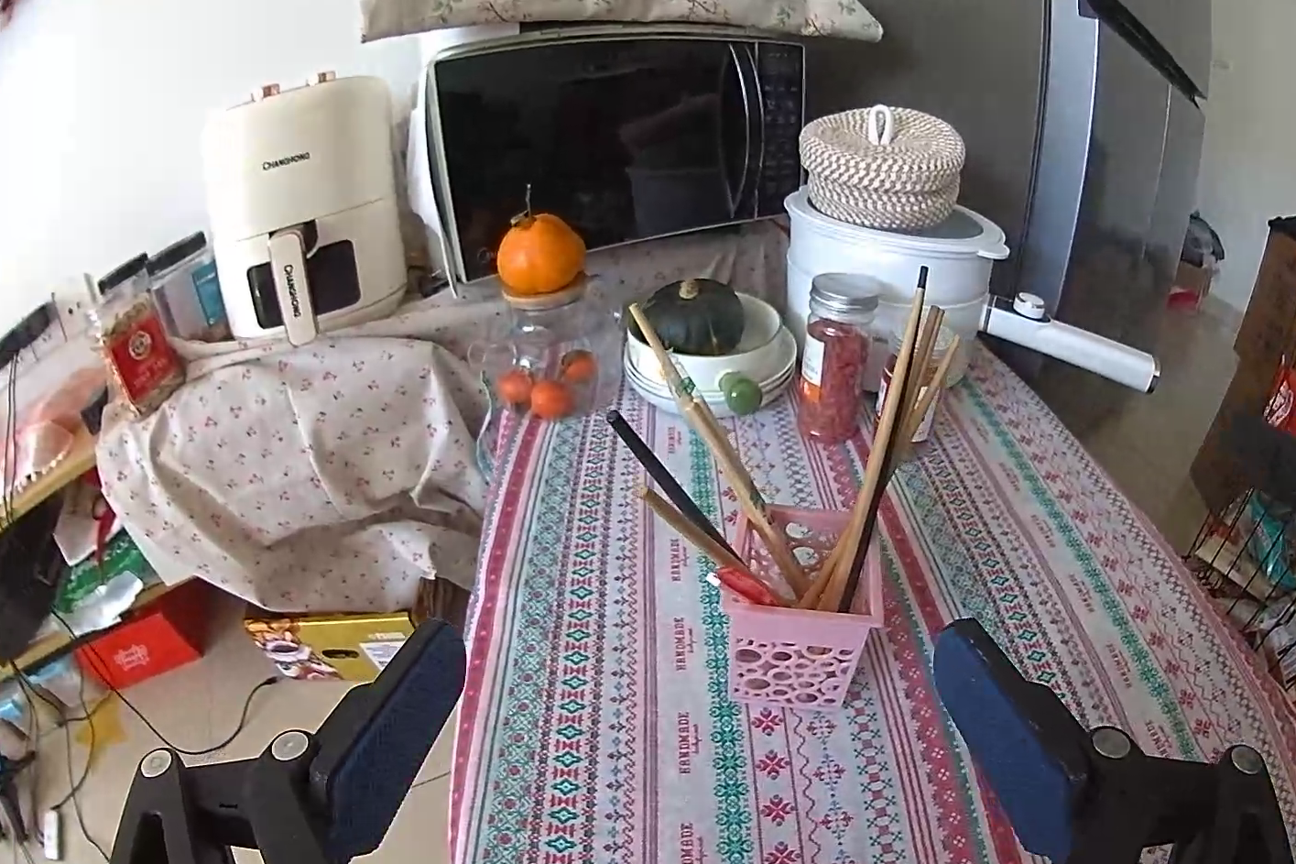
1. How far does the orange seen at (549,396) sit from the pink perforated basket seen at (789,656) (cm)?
roughly 35.5 cm
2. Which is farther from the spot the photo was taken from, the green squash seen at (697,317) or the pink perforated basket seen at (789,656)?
That's the green squash.
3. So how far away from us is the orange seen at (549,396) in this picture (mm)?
About 527 mm from the camera.
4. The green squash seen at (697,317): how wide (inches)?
It measures about 3.7 in.
